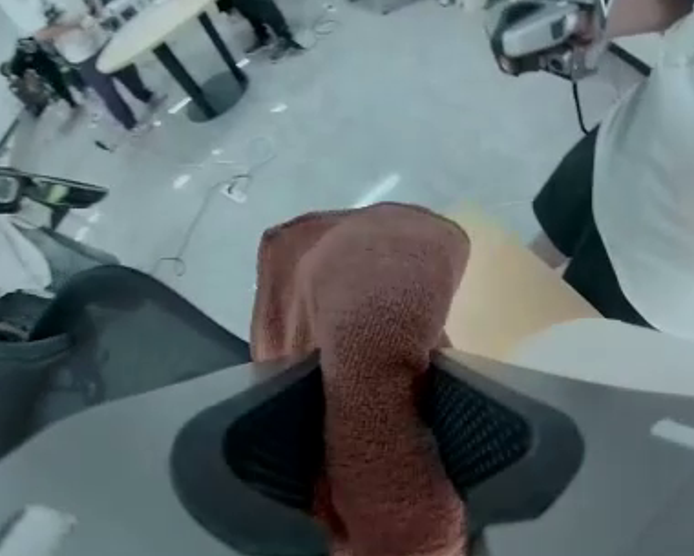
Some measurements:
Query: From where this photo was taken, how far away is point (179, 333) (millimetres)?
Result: Point (179, 333) lies at roughly 370 mm from the camera.
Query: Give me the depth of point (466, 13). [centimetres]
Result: Point (466, 13) has a depth from the camera of 144.6 cm.
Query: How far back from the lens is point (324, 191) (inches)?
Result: Seen from the camera, point (324, 191) lies at a depth of 53.9 in.
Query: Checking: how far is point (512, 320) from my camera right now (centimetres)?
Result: From the viewpoint of this photo, point (512, 320) is 38.5 cm away.
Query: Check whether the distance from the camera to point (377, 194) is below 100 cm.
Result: No
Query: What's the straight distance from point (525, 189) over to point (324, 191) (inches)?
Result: The segment joining point (525, 189) and point (324, 191) has a length of 40.7 in.
